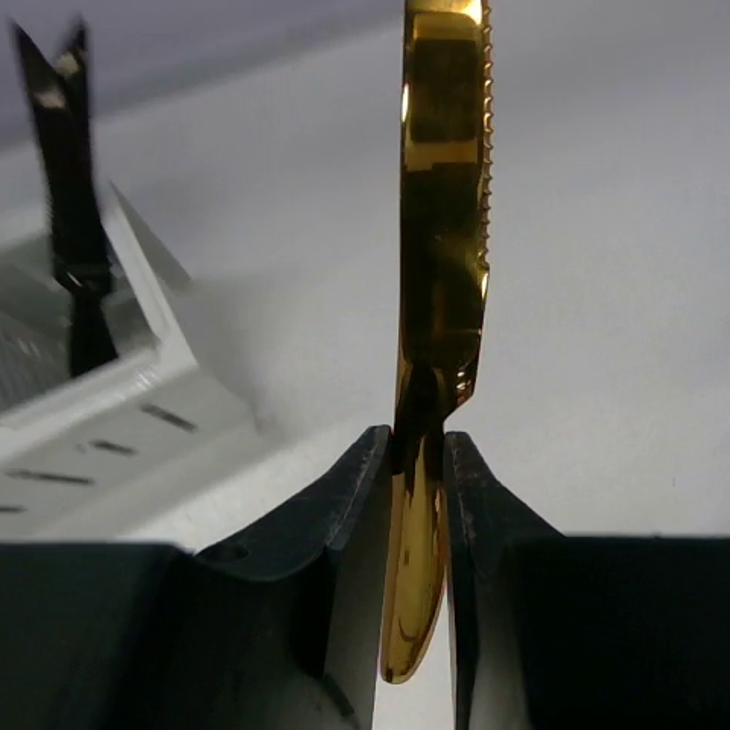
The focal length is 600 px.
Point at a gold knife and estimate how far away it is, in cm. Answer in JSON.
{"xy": [444, 130], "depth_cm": 10.9}
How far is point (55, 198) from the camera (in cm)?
24.8
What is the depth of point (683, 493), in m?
0.393
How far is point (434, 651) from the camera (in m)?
0.357
